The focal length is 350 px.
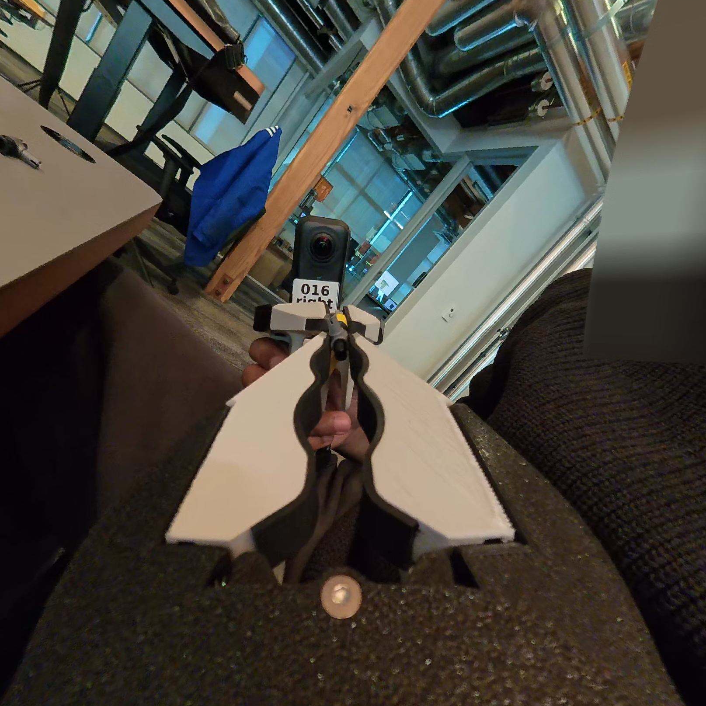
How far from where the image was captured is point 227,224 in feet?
5.522

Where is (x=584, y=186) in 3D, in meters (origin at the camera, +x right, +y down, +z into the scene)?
(1.777, -1.271, 2.859)

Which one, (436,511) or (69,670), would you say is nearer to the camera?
(69,670)

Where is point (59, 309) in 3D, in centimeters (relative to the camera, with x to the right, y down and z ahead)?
(-20.2, -2.8, 23.7)

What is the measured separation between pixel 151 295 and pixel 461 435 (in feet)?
0.978

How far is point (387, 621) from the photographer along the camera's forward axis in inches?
1.86

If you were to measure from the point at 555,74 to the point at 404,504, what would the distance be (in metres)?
3.007

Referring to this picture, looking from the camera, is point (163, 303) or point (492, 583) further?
point (163, 303)

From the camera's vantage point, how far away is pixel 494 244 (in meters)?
2.888

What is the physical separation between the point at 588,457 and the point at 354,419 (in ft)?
0.610

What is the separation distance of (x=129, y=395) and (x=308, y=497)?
0.234 m

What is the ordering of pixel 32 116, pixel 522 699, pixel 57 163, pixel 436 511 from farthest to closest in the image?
pixel 32 116 → pixel 57 163 → pixel 436 511 → pixel 522 699

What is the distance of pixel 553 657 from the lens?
4.4 centimetres

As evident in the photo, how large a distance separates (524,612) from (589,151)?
10.726ft

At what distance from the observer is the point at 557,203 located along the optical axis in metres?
2.877

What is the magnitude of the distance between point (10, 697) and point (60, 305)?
0.869 ft

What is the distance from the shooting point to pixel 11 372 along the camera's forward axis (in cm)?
21.5

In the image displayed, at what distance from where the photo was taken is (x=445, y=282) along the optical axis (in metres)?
2.931

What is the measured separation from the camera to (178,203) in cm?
165.2

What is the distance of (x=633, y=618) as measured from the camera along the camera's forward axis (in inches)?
2.06

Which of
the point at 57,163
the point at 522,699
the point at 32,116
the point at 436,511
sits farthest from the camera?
the point at 32,116

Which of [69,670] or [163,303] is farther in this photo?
[163,303]

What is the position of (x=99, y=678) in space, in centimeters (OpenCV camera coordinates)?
(-3.1, 4.1, 4.0)
